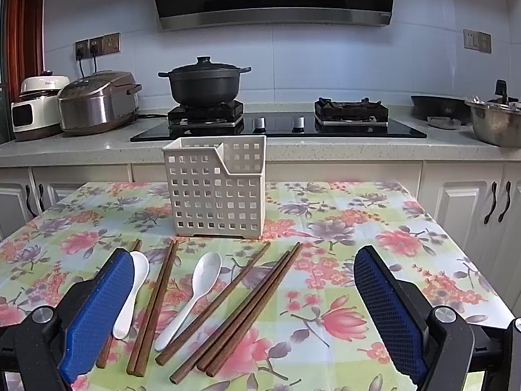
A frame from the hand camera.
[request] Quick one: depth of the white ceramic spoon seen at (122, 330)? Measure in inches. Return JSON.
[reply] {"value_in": 10.9}
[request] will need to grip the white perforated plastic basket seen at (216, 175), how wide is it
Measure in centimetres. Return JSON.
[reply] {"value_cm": 14.5}
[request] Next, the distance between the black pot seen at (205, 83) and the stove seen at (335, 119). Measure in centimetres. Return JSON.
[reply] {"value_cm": 39.8}
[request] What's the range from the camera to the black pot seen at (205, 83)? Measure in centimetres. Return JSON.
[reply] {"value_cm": 88.2}
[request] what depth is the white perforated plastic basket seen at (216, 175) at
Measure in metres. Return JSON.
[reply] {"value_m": 0.447}
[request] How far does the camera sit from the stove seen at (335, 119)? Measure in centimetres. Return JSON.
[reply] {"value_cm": 87.2}
